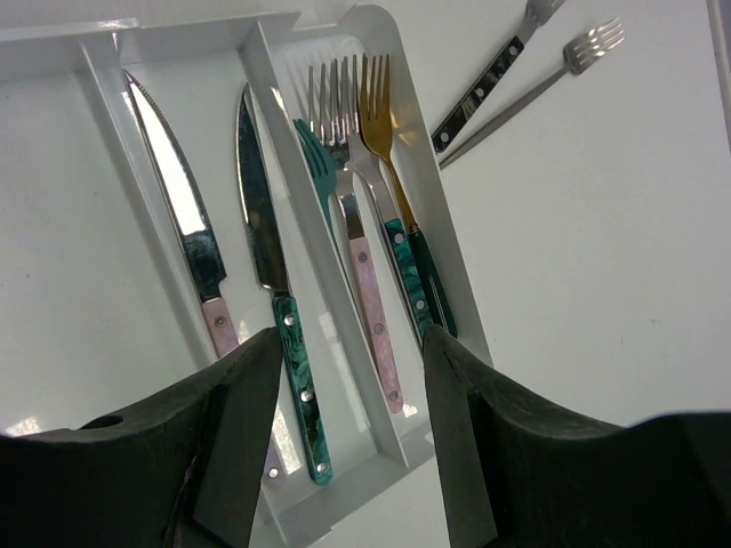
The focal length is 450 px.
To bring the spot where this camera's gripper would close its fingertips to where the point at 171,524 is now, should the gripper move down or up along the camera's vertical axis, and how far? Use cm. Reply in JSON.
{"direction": "down", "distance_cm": 1.8}

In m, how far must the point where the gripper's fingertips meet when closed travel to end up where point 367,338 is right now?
0.138

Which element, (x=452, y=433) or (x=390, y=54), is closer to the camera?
(x=452, y=433)

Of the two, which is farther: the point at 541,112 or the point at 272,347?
the point at 541,112

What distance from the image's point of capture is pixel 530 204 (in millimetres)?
354

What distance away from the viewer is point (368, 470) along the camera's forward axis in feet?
0.913

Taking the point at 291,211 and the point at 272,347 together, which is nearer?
the point at 272,347

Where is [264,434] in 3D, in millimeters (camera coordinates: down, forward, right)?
(42, 120, -28)

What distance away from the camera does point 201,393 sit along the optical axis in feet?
0.293

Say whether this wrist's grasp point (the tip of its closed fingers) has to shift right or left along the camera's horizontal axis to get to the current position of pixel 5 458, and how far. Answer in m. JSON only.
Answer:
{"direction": "left", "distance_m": 0.027}

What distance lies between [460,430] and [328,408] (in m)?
0.201

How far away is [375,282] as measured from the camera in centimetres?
27.9

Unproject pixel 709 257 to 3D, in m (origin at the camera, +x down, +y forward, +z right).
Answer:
(-0.021, 0.478, 0.367)

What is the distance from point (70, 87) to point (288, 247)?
0.425ft

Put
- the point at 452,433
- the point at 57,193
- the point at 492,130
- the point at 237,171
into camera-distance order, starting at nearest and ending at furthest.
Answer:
the point at 452,433, the point at 57,193, the point at 237,171, the point at 492,130

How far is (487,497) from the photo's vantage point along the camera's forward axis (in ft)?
0.226

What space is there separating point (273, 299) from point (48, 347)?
0.358ft

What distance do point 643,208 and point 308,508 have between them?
0.391 m

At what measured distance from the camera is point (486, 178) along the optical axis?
1.094 feet

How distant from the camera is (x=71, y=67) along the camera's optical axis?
20.6 cm

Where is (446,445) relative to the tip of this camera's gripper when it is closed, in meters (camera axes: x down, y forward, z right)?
(0.020, -0.046, 0.023)

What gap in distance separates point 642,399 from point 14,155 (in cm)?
51.1

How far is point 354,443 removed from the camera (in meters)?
0.285

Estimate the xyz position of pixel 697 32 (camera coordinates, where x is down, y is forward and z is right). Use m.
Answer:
(-0.251, 0.458, 0.338)

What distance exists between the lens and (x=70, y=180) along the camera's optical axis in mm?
211

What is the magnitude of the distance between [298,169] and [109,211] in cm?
9.7

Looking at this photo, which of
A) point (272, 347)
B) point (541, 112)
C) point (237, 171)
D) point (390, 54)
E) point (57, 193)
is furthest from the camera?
point (541, 112)
